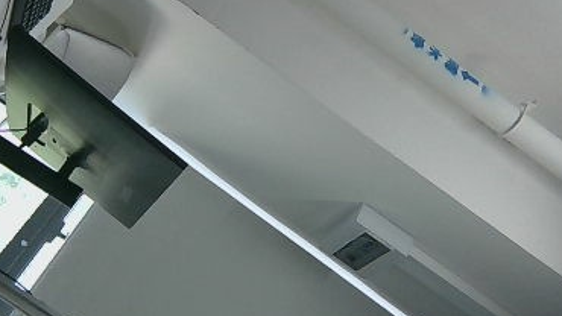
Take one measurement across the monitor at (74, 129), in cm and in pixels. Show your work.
Physical span ≈ 30.9 cm
Endpoints: (6, 73), (156, 197)
Span in pixels = sqrt((156 - 6)^2 + (197 - 73)^2) = 195 px
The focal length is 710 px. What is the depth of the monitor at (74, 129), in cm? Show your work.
Depth = focal length * physical span / span in pixels = 710 * 30.9 / 195 = 112.5 cm
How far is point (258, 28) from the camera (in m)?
2.448
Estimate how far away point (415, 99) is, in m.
2.562
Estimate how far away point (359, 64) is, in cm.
253.9
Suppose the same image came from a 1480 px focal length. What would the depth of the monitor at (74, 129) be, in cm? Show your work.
Depth = focal length * physical span / span in pixels = 1480 * 30.9 / 195 = 234.5 cm
